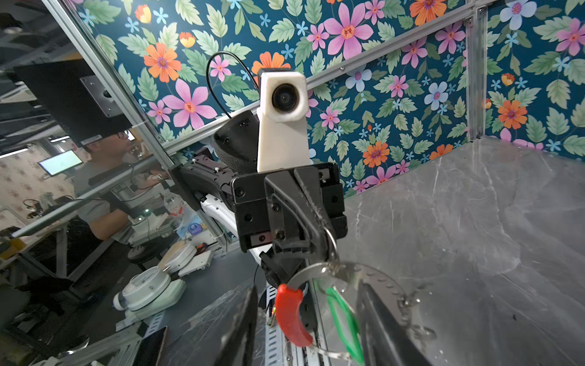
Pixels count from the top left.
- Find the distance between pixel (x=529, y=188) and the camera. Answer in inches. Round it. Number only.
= 20
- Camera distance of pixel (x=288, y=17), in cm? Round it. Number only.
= 56
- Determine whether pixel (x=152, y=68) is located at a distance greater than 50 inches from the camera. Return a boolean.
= False
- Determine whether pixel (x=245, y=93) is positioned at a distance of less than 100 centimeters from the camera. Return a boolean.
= True
